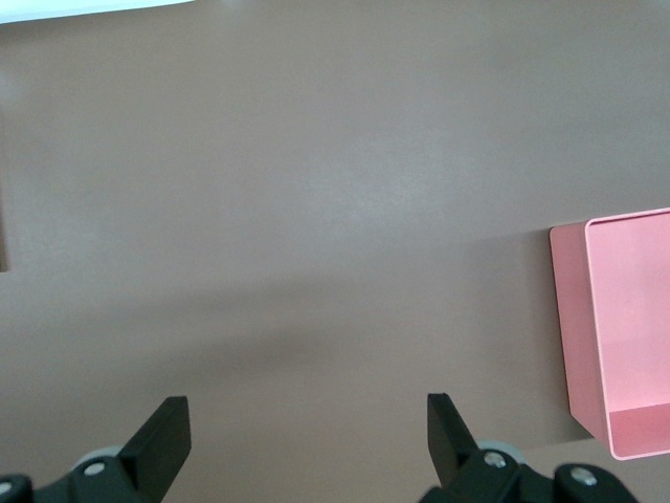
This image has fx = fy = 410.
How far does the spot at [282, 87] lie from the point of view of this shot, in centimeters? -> Depth: 59.0cm.
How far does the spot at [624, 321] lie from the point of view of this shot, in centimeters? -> Depth: 61.9cm.
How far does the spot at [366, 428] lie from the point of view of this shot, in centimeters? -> Depth: 61.6cm.
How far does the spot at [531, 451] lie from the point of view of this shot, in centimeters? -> Depth: 62.6cm.
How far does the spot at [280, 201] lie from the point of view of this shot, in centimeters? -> Depth: 59.9cm.
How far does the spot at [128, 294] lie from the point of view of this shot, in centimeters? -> Depth: 59.8cm.
